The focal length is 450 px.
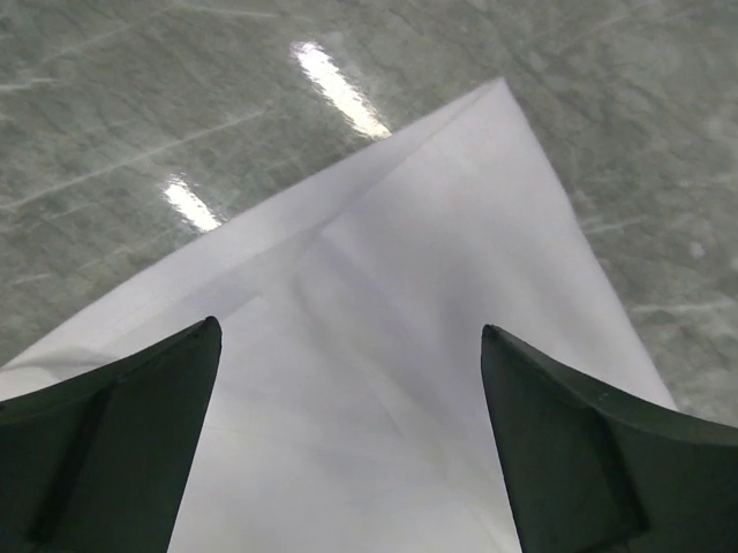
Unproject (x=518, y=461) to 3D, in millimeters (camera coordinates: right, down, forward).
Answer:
(38, 45, 112)

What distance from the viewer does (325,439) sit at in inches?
9.63

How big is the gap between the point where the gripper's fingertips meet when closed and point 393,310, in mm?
81

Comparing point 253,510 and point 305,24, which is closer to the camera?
point 305,24

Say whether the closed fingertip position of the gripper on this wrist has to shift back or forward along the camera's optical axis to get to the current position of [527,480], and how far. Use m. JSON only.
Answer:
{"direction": "back", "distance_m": 0.044}

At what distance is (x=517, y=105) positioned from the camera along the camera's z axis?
206mm

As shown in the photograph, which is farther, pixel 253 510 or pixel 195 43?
pixel 253 510

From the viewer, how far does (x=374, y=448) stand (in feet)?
0.811

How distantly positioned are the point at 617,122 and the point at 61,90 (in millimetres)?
253

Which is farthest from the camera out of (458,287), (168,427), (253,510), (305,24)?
(253,510)

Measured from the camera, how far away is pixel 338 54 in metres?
0.198

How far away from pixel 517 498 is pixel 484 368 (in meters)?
0.042

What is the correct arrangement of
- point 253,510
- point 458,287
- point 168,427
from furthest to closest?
1. point 253,510
2. point 458,287
3. point 168,427

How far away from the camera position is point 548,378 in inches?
3.80

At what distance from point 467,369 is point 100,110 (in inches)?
8.47

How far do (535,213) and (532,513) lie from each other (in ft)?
0.495

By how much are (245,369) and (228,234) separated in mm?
70

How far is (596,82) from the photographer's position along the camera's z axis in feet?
0.673

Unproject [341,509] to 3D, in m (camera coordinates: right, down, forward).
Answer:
(-0.015, 0.132, 0.256)

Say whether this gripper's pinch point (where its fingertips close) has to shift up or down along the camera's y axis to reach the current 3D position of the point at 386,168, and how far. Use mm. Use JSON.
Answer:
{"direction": "up", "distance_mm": 69}

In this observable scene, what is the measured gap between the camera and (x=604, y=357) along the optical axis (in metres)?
0.239

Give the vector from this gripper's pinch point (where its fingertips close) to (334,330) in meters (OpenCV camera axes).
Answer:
(-0.011, 0.008, 0.080)

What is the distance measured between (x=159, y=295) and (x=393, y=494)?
0.549 ft

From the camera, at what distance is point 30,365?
228mm

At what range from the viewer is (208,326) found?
0.140 m

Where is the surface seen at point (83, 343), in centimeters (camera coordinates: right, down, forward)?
(-14.4, 3.3, 22.6)
